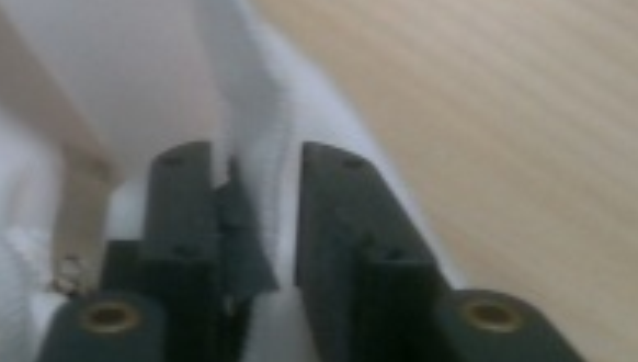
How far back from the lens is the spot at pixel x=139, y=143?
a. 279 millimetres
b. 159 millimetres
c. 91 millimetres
b
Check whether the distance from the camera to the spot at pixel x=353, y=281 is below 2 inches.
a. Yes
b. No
b
